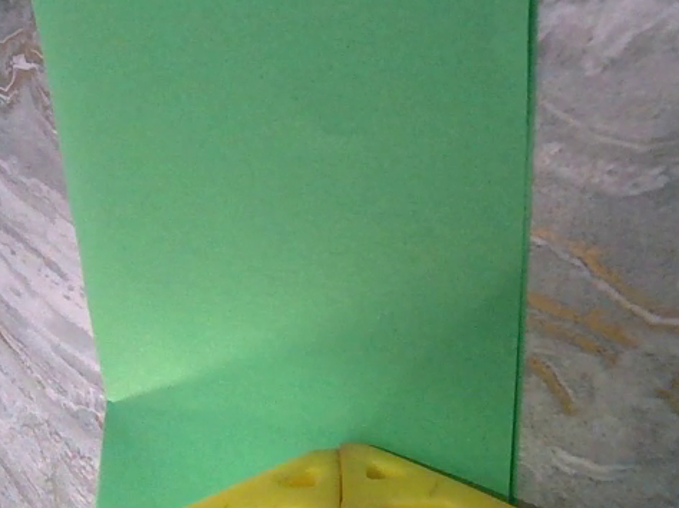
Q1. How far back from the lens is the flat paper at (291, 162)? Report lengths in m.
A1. 0.087 metres

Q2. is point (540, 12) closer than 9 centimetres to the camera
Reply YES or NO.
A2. YES

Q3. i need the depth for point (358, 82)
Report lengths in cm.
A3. 7.7 centimetres

